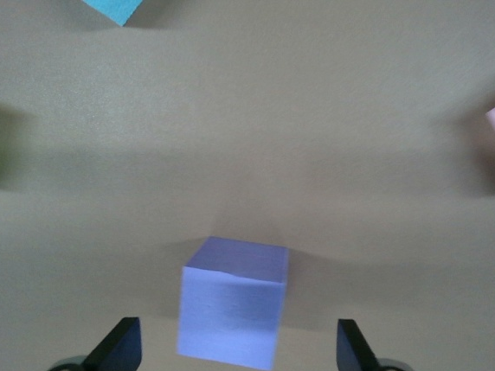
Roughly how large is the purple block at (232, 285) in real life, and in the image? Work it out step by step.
Real size ≈ 8.1 cm
Opposite edges: (221, 362), (240, 241)
Size in pixels = √((240 - 221)² + (362 - 241)²) = 122 px
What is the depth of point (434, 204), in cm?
23.4
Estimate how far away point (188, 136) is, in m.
0.24
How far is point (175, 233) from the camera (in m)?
0.26
